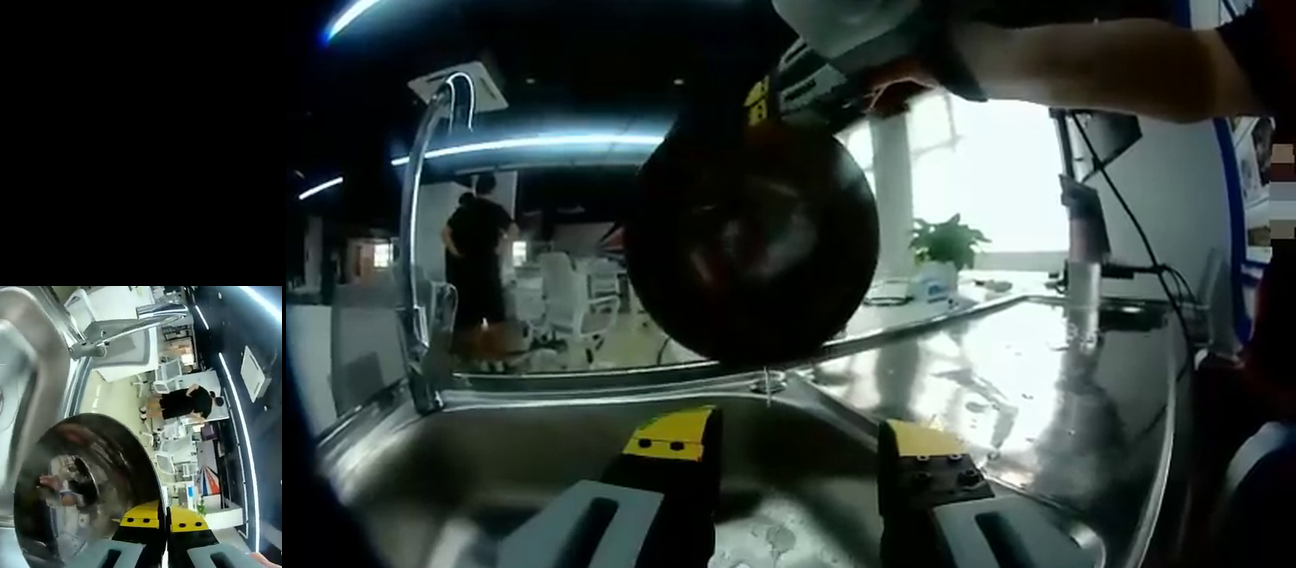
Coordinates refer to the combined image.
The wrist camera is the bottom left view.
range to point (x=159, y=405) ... 119.9 inches.
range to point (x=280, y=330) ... 46.7 inches.
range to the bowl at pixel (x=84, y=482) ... 7.0 inches.
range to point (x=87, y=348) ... 12.7 inches.
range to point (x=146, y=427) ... 133.2 inches.
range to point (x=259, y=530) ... 94.0 inches.
